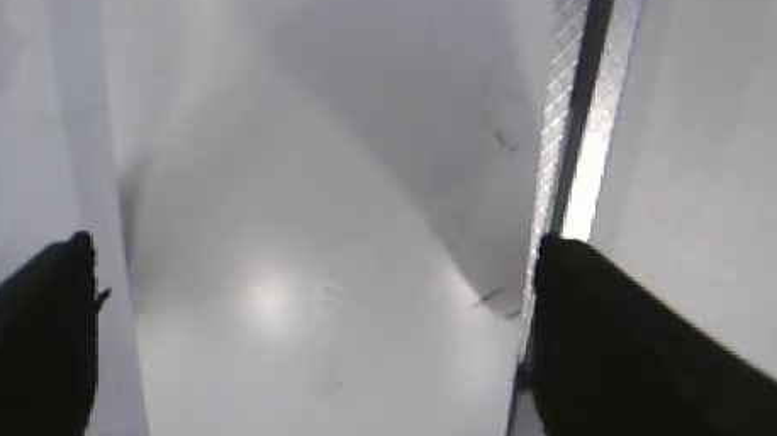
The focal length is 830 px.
Prompt: How far must the fingertips go to be at the eraser @ (x=324, y=170)? Give it in cm. Write numbers in words.
Response: two centimetres

